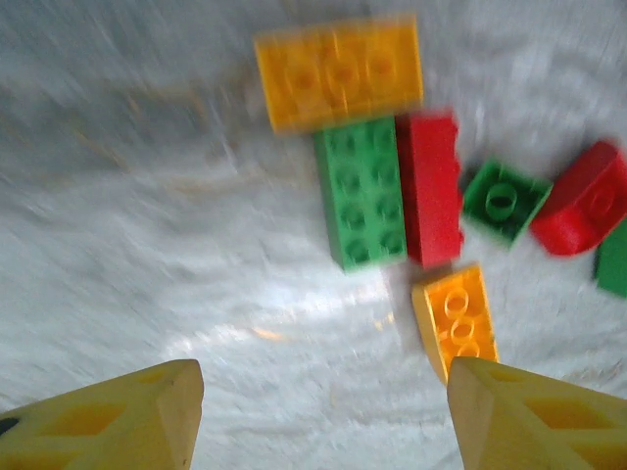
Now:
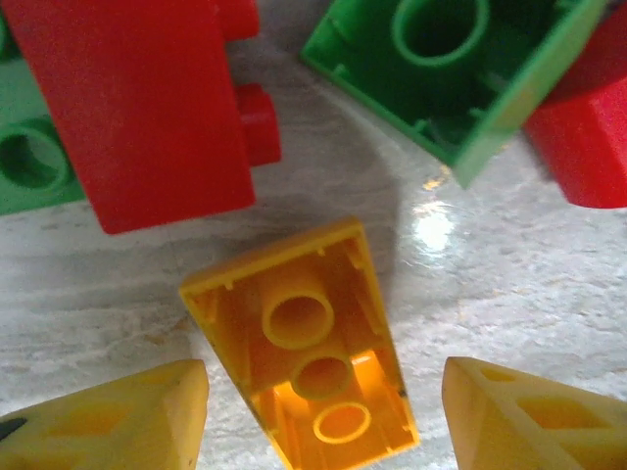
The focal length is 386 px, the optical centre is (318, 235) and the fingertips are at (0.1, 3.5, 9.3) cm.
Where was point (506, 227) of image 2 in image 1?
[524, 268]
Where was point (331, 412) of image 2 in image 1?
[464, 349]
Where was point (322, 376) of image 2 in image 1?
[462, 331]
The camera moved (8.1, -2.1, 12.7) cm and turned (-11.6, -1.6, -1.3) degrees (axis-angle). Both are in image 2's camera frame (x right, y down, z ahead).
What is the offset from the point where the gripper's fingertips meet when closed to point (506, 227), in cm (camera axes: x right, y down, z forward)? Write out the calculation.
In image 1: (524, 268)
Lens distortion: small, but there's too little parallax to triangulate reliably
Estimated depth ≈ 9.9 cm
Right of the camera = (x - centre x) * depth / focal length = (506 - 318) * 9.9 / 386 = 4.8 cm
Down from the camera = (y - centre y) * depth / focal length = (227 - 235) * 9.9 / 386 = -0.2 cm
From the fingertips = (right, down, depth) - fingertips = (4.8, -0.2, 9.9) - (0.1, 3.5, 9.3) = (4.7, -3.7, 0.6) cm
If I closed now, would that point be between the fingertips? no
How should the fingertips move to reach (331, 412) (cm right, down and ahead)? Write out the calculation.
In image 1: (464, 349)
Lens distortion: small
With the camera's turn undone = (464, 349) rotated by (11.6, 1.6, 1.3) degrees = (469, 272)
Parallax in y = 272 - 412 = -140 px
Pixels from centre = 272 - 235 = 37 px
Depth = (focal length * move down - pixels from centre * move ahead) / parallax = (386 * (-2.1) - 37 * 12.7) / (-140) = (-810.6 - 469.9) / (-140) = -1280.5 / (-140) = 9.1 cm
Right of the camera = (x - centre x) * depth / focal length = (331 - 318) * 9.1 / 386 = 0.3 cm
Down from the camera = (y - centre y) * depth / focal length = (412 - 235) * 9.1 / 386 = 4.2 cm
From the fingertips = (right, down, depth) - fingertips = (0.3, 4.2, 9.1) - (0.1, 3.5, 9.3) = (0.2, 0.7, -0.2) cm
If I closed now, would that point be between the fingertips? yes
